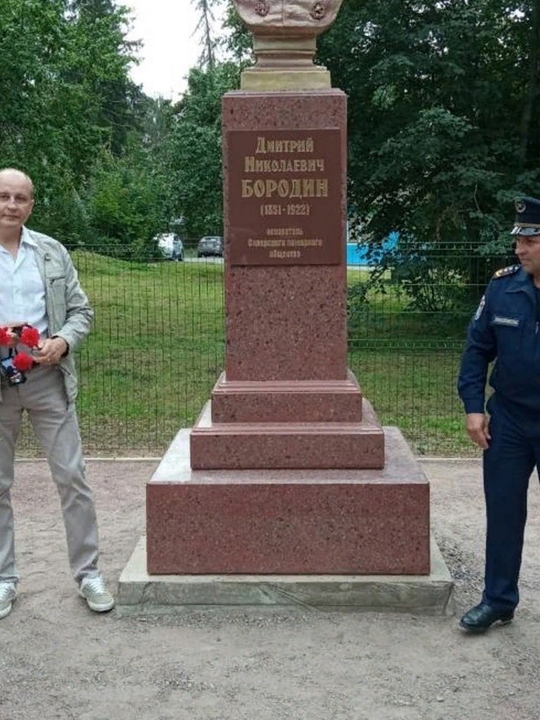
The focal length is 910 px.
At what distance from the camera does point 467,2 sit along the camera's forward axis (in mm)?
13263

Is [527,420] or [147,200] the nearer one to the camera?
[527,420]

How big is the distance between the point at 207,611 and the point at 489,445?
1422 mm

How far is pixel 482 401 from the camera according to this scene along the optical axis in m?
3.72

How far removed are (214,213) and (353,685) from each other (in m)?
15.3

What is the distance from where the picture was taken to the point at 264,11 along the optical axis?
14.6ft

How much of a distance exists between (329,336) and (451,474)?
8.71 ft

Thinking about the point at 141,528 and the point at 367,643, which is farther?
the point at 141,528

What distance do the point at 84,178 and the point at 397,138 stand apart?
5576 mm

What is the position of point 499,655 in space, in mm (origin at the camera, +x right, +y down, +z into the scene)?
(905, 1163, 3682)

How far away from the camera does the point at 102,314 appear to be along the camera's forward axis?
28.8ft

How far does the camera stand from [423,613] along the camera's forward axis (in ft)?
13.3

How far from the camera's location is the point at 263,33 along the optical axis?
4.47 m

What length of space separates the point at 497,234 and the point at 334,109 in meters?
8.32

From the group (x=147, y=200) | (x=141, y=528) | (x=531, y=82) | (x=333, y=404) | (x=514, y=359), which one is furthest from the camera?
(x=147, y=200)

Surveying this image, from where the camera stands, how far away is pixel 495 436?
3.76 metres

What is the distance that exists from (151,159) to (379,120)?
74.0 feet

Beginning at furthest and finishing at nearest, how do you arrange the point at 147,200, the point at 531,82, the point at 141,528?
the point at 147,200 > the point at 531,82 > the point at 141,528

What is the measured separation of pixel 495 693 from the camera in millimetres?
3384

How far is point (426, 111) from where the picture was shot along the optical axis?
40.1 feet

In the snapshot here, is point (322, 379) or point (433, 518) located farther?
point (433, 518)

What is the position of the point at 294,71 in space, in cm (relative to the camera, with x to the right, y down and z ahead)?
(12, -143, 442)

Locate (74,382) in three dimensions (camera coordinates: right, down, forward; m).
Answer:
(-0.87, 0.10, 4.06)
